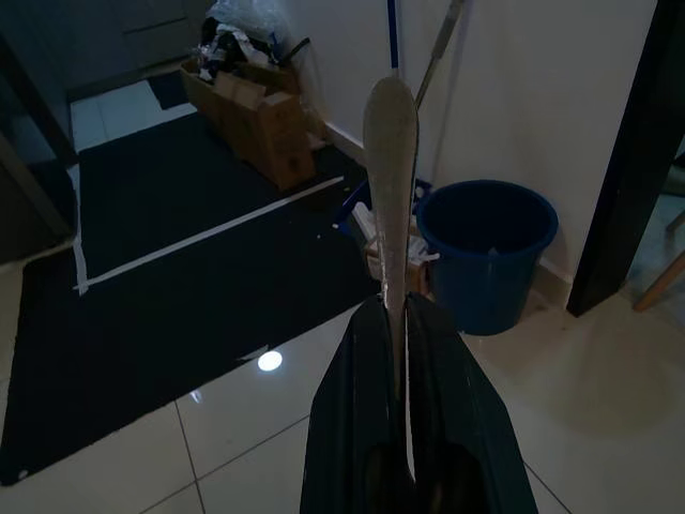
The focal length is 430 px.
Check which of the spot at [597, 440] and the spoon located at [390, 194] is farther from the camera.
the spot at [597, 440]
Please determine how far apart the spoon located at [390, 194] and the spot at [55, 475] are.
approx. 109cm
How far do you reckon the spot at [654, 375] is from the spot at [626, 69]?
approx. 58cm
